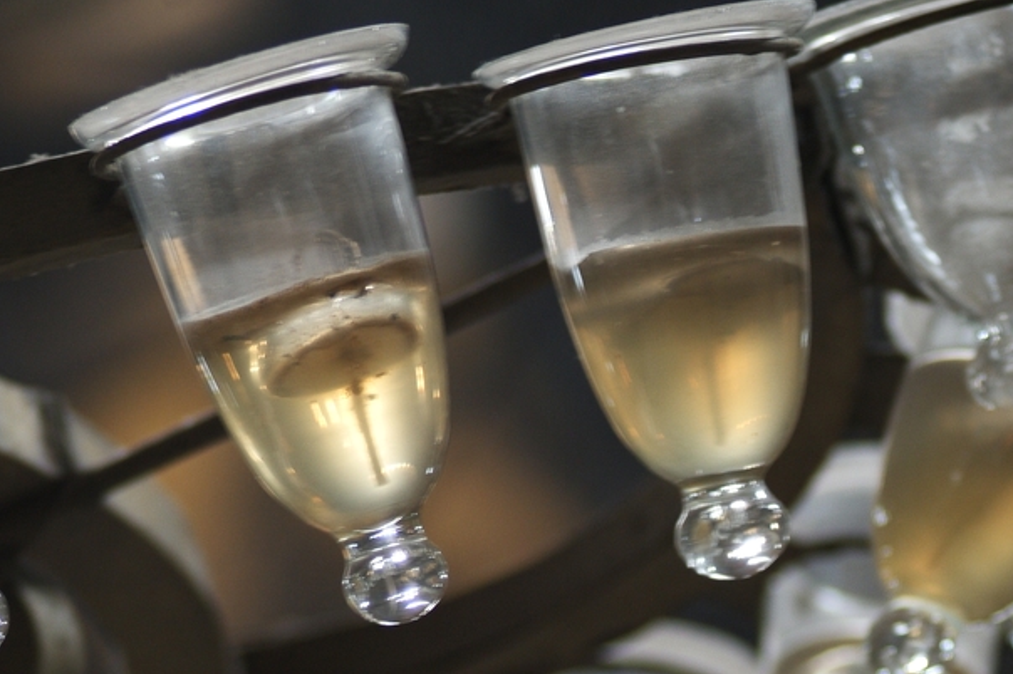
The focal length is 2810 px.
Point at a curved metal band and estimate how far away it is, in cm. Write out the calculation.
Position in the image: (245, 103)
Edge pixels: (94, 156), (403, 76)
Size in pixels = √((403 − 94)² + (156 − 76)²) = 319 px
Actual size ≈ 6.4 cm
Distance from the camera = focal length × actual size / size in pixels = 2810 × 6.4 / 319 = 56.4 cm
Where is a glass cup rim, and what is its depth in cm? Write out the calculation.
Position in the image: (242, 82)
Edge pixels: (69, 131), (406, 34)
Size in pixels = √((406 − 69)² + (131 − 34)²) = 351 px
Actual size ≈ 6.9 cm
Distance from the camera = focal length × actual size / size in pixels = 2810 × 6.9 / 351 = 55.2 cm
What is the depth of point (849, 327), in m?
0.74
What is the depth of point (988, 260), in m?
0.62
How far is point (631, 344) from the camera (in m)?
0.57
